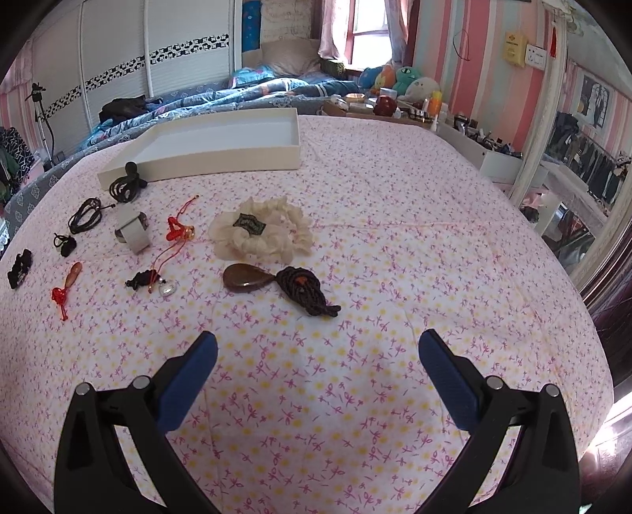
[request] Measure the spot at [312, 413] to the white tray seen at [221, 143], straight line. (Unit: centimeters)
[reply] about 41.0 cm
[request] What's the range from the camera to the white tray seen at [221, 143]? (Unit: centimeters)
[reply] about 36.2 cm
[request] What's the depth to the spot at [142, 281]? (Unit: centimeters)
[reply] about 16.0 cm
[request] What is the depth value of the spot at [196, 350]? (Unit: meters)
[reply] about 0.084 m
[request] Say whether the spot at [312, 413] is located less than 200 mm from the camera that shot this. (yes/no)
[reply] yes
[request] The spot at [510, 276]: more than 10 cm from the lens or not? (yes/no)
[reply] yes
